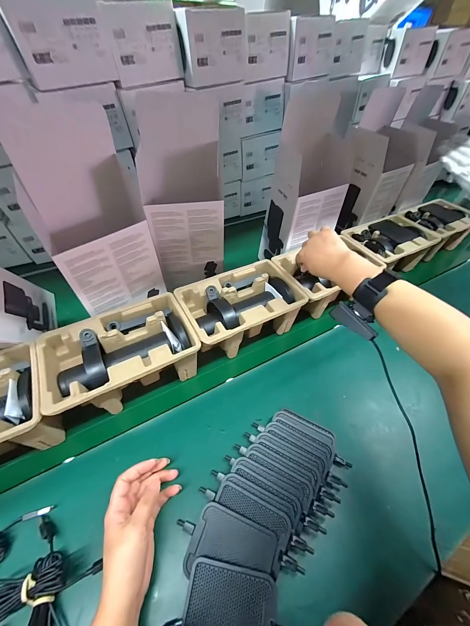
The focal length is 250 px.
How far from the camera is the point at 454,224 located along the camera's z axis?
0.718 metres

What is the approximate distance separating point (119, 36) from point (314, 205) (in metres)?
0.494

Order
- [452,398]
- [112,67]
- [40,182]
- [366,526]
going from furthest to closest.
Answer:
[112,67] > [40,182] > [366,526] > [452,398]

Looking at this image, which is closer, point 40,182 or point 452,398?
point 452,398

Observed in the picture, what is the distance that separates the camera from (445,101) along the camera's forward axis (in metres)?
0.997

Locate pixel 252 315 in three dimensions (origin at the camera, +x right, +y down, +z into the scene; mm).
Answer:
(31, 4, 445)

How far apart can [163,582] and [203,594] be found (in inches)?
1.98

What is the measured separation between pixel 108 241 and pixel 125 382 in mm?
216

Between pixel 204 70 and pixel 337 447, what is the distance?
0.817m

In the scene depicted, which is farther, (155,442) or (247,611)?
(155,442)

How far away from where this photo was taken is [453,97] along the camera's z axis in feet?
3.210

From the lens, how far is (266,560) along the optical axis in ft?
0.984

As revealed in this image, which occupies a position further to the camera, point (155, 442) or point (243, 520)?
point (155, 442)

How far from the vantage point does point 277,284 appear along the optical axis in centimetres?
51.9

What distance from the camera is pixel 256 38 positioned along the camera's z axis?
23.13 inches

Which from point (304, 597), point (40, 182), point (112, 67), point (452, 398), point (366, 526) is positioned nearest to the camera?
point (452, 398)

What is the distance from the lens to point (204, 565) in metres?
0.296

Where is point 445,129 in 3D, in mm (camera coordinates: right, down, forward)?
(623, -543, 736)

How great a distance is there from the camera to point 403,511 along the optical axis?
351 mm

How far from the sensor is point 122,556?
0.260m

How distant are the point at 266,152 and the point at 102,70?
1.500 ft

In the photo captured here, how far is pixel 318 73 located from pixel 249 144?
0.905ft

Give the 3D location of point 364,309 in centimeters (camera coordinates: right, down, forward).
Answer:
(18.6, -0.5, 35.8)
